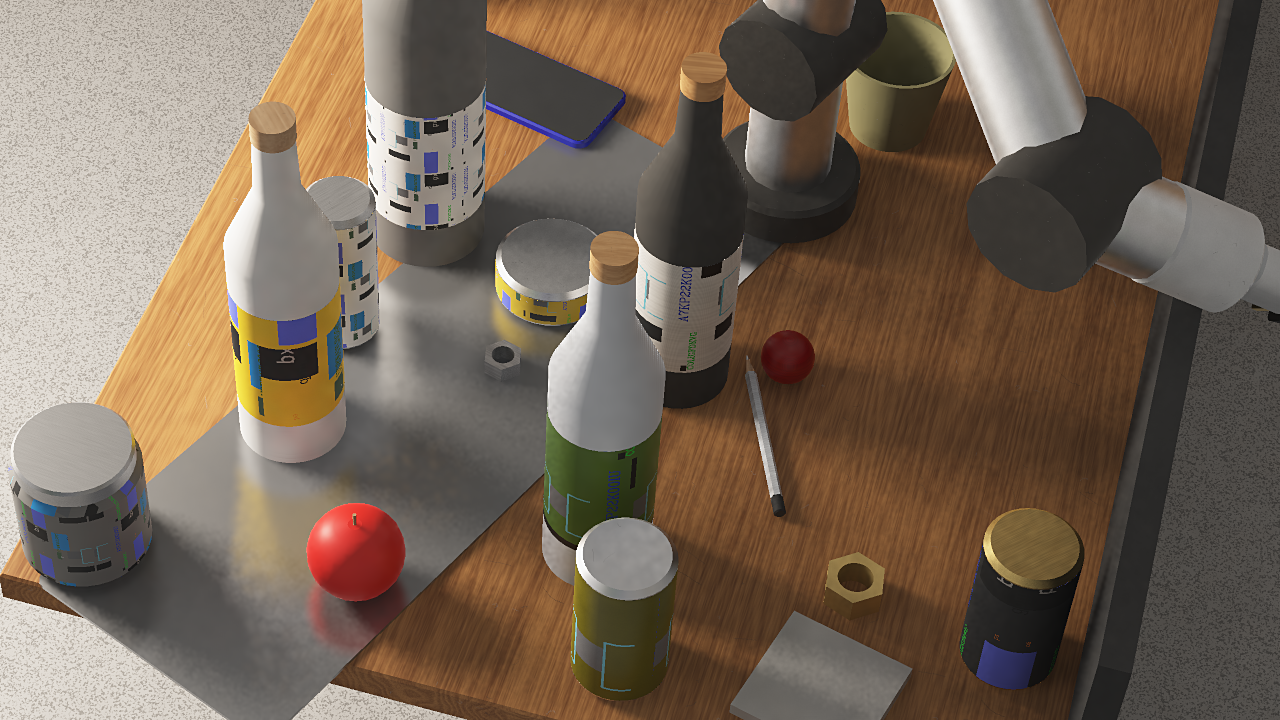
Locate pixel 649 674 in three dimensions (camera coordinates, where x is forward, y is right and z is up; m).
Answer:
(1.810, 0.006, -0.208)

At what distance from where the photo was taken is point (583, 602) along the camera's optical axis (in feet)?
5.786

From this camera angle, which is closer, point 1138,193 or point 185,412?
point 1138,193

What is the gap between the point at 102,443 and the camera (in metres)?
1.818

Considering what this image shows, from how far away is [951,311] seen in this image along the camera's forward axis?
2.078 meters

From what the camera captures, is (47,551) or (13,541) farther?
(13,541)

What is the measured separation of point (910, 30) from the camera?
2.184 metres

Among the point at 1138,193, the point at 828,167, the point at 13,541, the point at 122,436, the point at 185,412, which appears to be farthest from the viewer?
the point at 13,541

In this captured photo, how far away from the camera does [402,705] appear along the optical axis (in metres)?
2.566

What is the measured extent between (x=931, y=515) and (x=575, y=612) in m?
0.300

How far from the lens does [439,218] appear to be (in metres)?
2.040

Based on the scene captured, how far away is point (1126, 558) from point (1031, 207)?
0.221 metres

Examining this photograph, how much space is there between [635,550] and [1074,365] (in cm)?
45.3

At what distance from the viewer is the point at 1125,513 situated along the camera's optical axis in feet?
5.649

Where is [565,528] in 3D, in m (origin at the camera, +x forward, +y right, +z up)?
(1.848, -0.050, -0.114)

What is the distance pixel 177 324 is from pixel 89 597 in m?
0.256

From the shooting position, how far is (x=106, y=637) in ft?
8.532
